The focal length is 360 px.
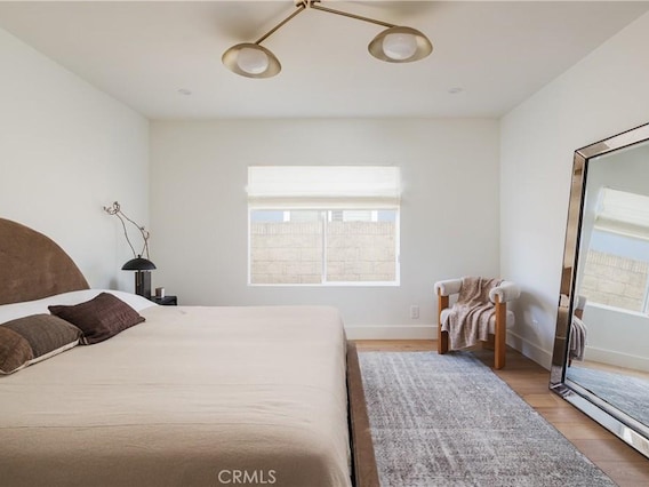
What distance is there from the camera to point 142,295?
332cm

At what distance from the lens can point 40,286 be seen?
2292 millimetres

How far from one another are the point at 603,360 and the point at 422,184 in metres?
2.33

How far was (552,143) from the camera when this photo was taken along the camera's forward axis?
10.3 ft

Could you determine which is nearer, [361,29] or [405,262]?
[361,29]

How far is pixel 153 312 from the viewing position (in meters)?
2.62

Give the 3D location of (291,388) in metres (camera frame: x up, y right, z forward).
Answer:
(-0.50, -0.11, 1.25)

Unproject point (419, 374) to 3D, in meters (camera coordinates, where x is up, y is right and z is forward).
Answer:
(-1.08, 0.79, 3.02)

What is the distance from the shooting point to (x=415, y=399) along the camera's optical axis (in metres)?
2.54

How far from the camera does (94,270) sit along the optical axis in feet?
10.0

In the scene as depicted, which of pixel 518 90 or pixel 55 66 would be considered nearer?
pixel 55 66

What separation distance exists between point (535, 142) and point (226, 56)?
2.82 metres

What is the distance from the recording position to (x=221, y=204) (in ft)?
13.3

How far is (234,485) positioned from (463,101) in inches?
143

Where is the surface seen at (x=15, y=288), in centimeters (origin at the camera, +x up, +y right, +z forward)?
(-27, -186, 210)

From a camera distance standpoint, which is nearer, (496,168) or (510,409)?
(510,409)

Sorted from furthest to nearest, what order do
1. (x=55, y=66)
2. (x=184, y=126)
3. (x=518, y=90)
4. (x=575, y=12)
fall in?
(x=184, y=126), (x=518, y=90), (x=55, y=66), (x=575, y=12)

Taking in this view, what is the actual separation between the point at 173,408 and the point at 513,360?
3.30 m

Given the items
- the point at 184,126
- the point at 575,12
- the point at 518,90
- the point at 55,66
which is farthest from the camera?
the point at 184,126

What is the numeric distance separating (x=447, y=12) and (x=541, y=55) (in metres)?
1.00

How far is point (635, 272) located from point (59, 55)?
4.06 meters

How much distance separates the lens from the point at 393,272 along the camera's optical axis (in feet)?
13.8

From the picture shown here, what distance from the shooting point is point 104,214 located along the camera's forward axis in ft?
10.5
